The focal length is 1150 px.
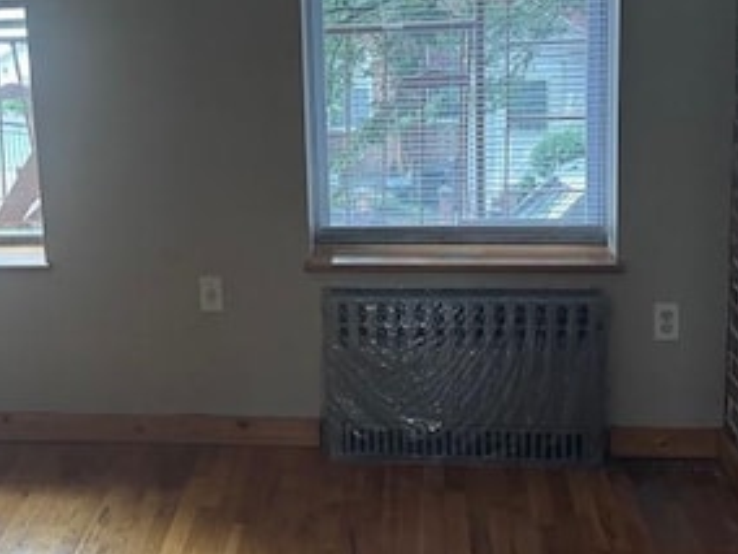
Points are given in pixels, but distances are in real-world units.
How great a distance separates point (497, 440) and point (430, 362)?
0.93ft

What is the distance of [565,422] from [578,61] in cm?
99

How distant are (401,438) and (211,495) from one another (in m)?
0.57

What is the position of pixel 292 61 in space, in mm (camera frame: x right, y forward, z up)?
(-209, 3139, 594)

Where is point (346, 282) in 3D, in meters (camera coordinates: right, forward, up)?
(-0.07, 3.32, -0.01)

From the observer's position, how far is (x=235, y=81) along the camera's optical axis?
3.16m

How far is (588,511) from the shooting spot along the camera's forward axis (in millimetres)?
3129

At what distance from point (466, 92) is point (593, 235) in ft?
1.79

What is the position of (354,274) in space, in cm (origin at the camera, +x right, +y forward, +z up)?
(-4, 330, 1)

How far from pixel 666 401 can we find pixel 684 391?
6cm

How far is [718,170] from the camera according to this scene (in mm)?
3217

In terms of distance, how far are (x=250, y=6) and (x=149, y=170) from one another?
55cm

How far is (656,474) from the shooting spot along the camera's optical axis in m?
3.33

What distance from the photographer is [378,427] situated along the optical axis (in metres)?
3.37

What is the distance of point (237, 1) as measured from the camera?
310 cm

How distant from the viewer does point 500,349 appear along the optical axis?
3311 millimetres

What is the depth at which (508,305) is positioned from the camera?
10.8 ft

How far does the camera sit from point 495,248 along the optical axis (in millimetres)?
3369
